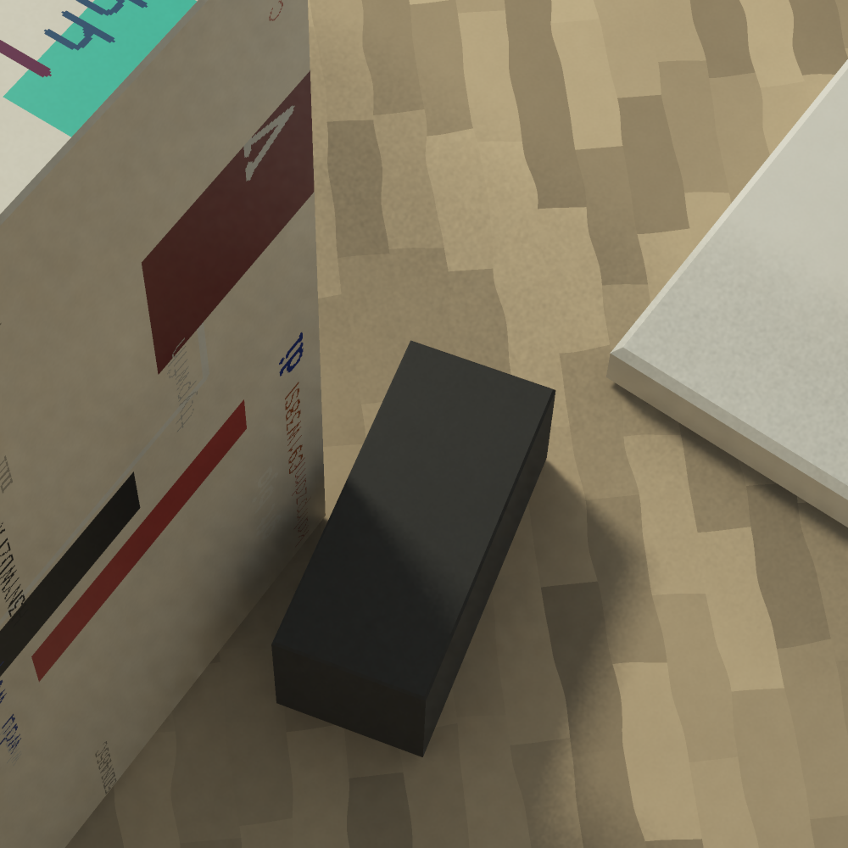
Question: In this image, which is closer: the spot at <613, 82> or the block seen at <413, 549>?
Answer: block seen at <413, 549>

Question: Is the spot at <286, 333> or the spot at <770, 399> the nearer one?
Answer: spot at <286, 333>

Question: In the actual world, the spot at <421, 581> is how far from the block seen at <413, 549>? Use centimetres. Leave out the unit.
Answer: 0.8

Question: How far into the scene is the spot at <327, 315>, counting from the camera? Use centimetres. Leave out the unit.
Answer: 58.0

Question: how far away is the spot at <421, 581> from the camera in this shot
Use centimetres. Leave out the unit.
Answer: 51.0

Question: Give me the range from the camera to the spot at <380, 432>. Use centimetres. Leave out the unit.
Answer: 52.7

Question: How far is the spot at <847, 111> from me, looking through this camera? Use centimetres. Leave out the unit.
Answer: 59.4

